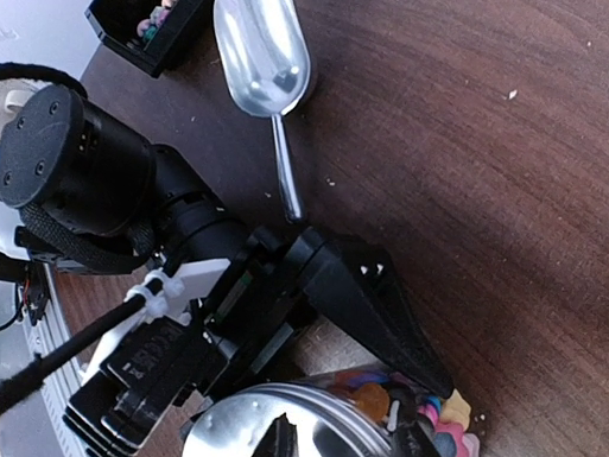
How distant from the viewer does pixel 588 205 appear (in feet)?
0.494

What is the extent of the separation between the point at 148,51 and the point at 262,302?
11.33 inches

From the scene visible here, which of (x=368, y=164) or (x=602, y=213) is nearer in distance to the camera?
(x=602, y=213)

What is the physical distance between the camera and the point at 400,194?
207 mm

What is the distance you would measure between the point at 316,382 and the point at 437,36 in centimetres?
19.9

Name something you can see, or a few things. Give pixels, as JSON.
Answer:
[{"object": "silver lid", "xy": [242, 449]}]

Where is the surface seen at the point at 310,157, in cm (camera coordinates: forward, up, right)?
(24.6, 4.4, 0.4)

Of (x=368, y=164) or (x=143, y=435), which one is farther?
(x=368, y=164)

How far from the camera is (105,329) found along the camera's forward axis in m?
0.104

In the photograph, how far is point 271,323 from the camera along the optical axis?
16.0cm

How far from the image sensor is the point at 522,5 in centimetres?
18.1

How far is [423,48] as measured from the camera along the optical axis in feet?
0.703

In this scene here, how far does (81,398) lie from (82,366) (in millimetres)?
346

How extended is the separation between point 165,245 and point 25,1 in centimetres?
58.9

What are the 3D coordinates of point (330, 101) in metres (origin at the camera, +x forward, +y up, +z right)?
(0.246, 0.080, 0.016)

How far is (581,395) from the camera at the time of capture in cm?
13.7

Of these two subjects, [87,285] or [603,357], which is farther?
[87,285]

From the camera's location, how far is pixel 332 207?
0.230 m
